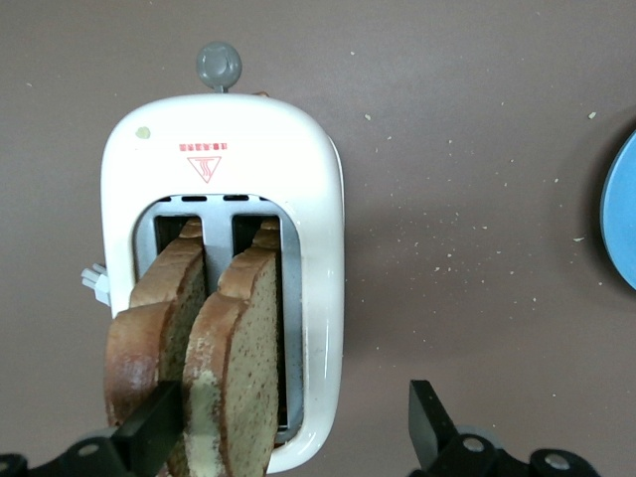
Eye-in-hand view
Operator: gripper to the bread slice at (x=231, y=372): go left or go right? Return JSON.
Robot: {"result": "left"}
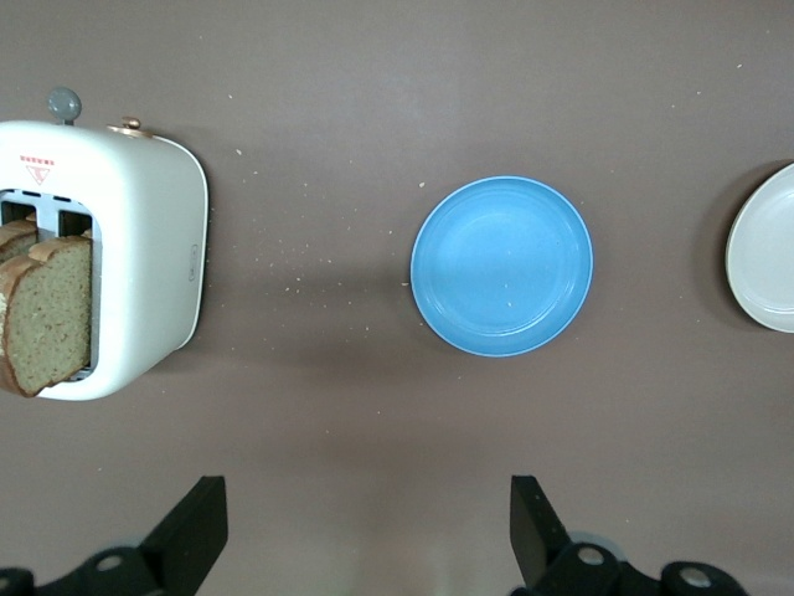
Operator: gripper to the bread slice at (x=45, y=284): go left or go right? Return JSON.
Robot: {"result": "left"}
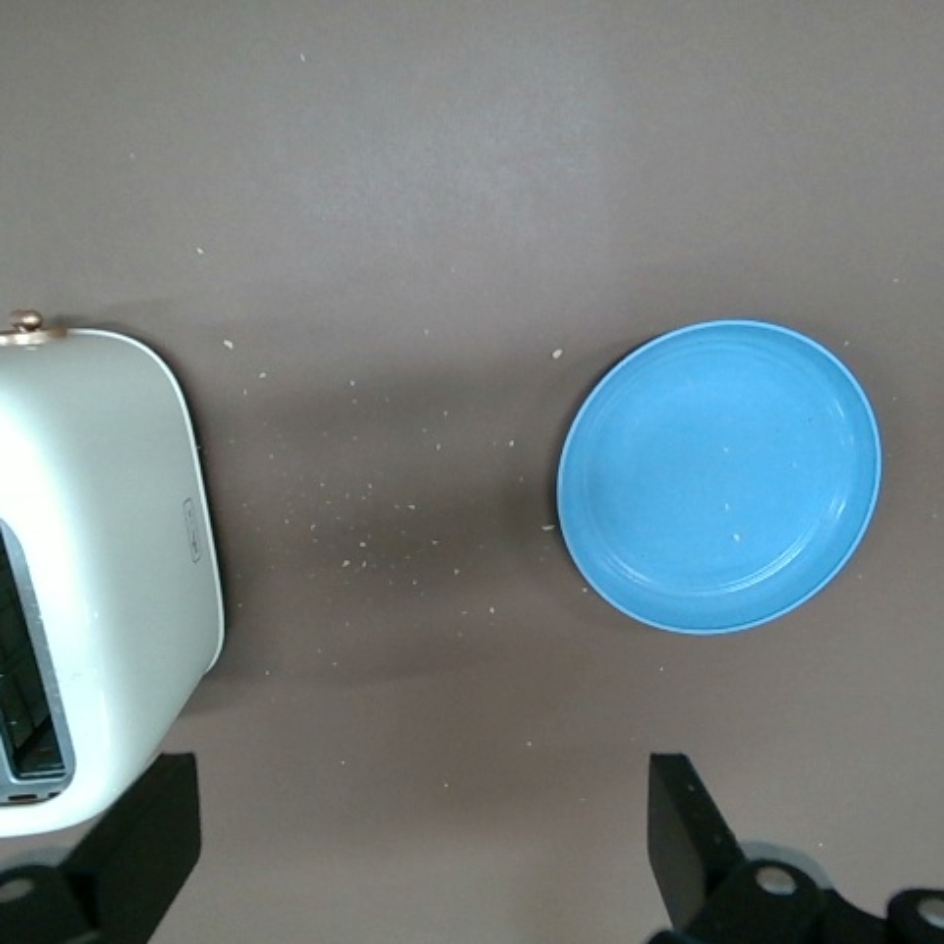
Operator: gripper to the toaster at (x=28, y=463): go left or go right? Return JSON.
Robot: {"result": "left"}
